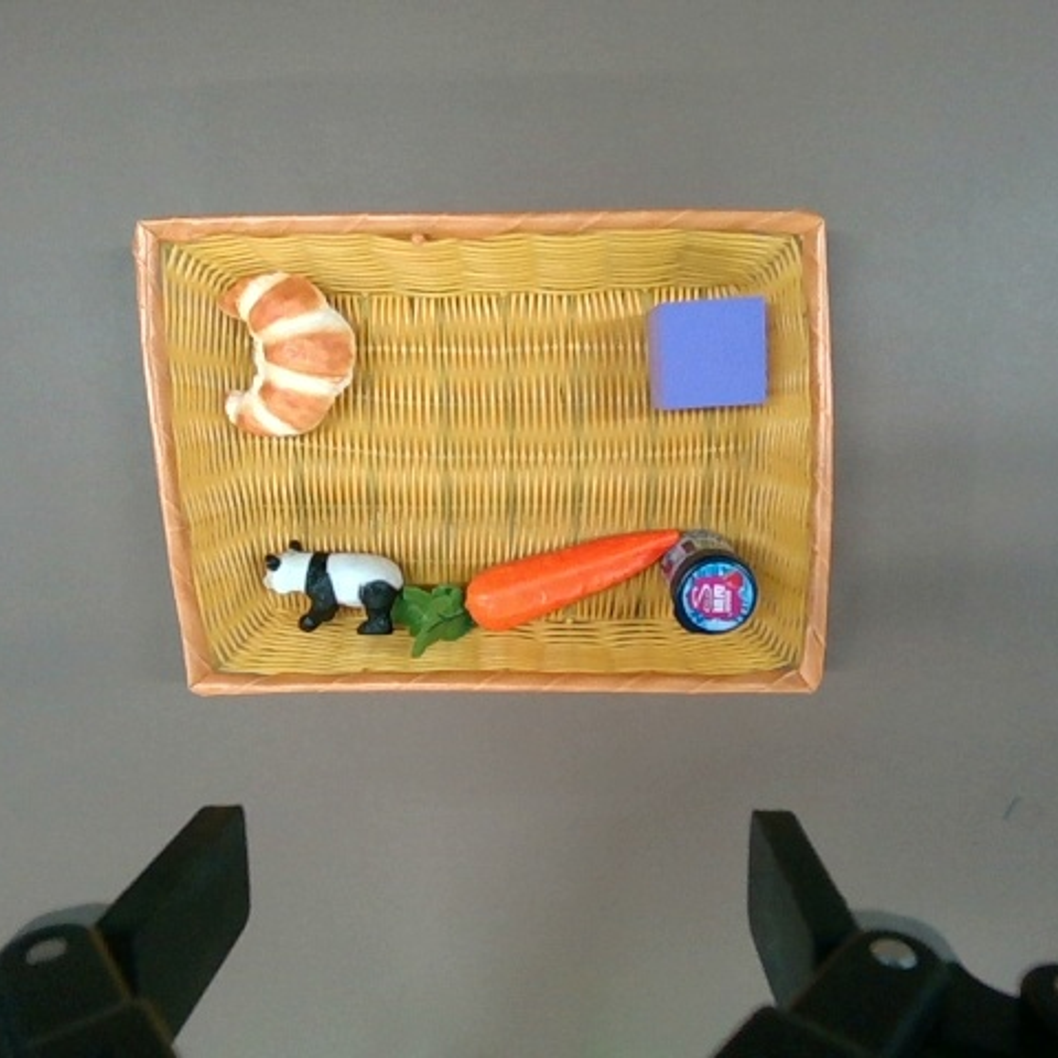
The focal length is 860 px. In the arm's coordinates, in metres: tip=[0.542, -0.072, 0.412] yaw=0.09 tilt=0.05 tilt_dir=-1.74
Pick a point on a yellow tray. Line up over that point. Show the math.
Yellow tray: pixel (173, 508)
Where the gripper would land: (544, 546)
Offset right in the picture ≈ -0.221 m
Offset up in the picture ≈ 0.037 m
Picture right, in the arm's axes = (cos(yaw), sin(yaw)) = (cos(0.09), sin(0.09)) = (0.996, 0.090)
Picture up, in the arm's axes = (-sin(yaw), cos(yaw)) = (-0.090, 0.996)
Move = offset right × picture right + offset up × picture up = -0.221 × (0.996, 0.090) + 0.037 × (-0.090, 0.996) = (-0.223, 0.017) m
New position = tip + move = (0.542, -0.072) + (-0.223, 0.017) = (0.319, -0.055) m
Length of the move = √((-0.223)² + 0.017²) = 0.224 m
Already lined up (within 0.02 m)? 0.224 ≥ 0.02, so no
